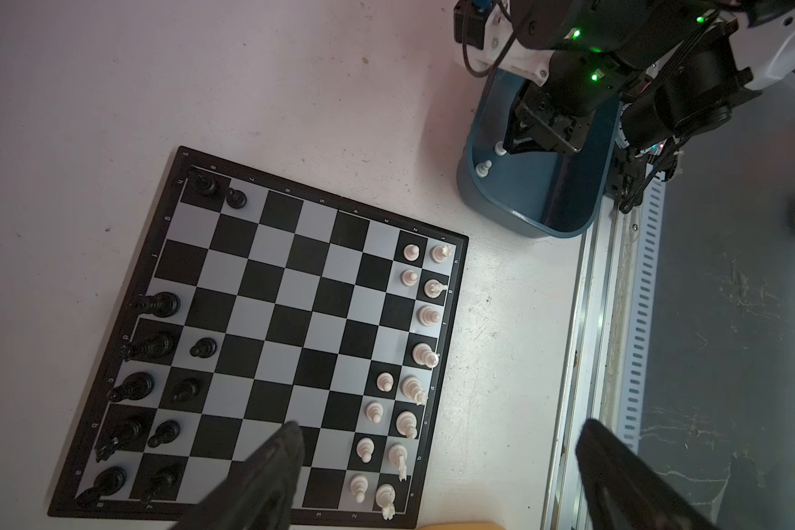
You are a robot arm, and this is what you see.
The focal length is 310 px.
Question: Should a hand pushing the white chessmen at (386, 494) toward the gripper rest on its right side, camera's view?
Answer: no

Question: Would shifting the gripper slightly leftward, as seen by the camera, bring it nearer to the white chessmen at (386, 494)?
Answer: yes

